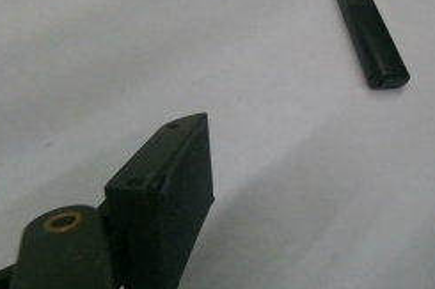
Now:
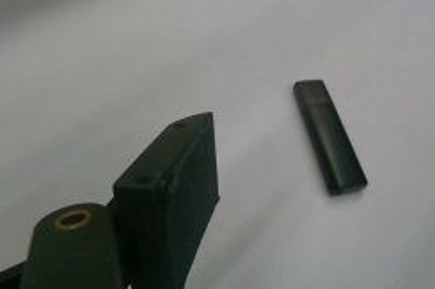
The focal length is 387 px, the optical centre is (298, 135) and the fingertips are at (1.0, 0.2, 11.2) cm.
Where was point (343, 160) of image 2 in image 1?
[385, 53]
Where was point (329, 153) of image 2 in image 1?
[371, 46]
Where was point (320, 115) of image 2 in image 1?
[363, 15]
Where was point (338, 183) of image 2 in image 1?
[380, 72]
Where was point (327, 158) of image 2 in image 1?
[369, 51]
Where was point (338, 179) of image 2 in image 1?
[380, 68]
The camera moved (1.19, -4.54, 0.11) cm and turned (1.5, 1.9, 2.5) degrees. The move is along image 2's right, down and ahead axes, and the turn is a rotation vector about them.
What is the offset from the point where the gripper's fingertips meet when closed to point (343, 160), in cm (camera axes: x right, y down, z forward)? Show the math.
Match in image 1: (385, 53)
Lens distortion: small
Without the rotation = (385, 53) rotated by (-1.5, -1.9, -2.5) degrees = (368, 61)
Shift in y = 61 - 160 = -99 px
Pixels from centre = 61 - 135 = -74 px
Depth = (focal length · move down - pixels from centre · move ahead) / shift = (387 · (-4.54) - (-74) · 0.11) / (-99) = (-1756.98 - (-8.14)) / (-99) = -1748.84 / (-99) = 17.7 cm
Right of the camera = (x - centre x) · depth / focal length = (343 - 298) · 17.7 / 387 = 2.1 cm
Down from the camera = (y - centre y) · depth / focal length = (160 - 135) · 17.7 / 387 = 1.1 cm
Offset = (right, down, depth) - fingertips = (2.1, 1.1, 17.7) - (1.0, 0.2, 11.2) = (1.1, 0.9, 6.5) cm
Between the fingers? no
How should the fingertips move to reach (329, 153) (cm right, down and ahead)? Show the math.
Match in image 1: (371, 46)
Lens distortion: small
Without the rotation = (371, 46) rotated by (-1.5, -1.9, -2.5) degrees = (354, 54)
Shift in y = 54 - 153 = -99 px
Pixels from centre = 54 - 135 = -81 px
Depth = (focal length · move down - pixels from centre · move ahead) / shift = (387 · (-4.54) - (-81) · 0.11) / (-99) = (-1756.98 - (-8.91)) / (-99) = -1748.07 / (-99) = 17.7 cm
Right of the camera = (x - centre x) · depth / focal length = (329 - 298) · 17.7 / 387 = 1.4 cm
Down from the camera = (y - centre y) · depth / focal length = (153 - 135) · 17.7 / 387 = 0.8 cm
Offset = (right, down, depth) - fingertips = (1.4, 0.8, 17.7) - (1.0, 0.2, 11.2) = (0.4, 0.6, 6.5) cm
Between the fingers? no
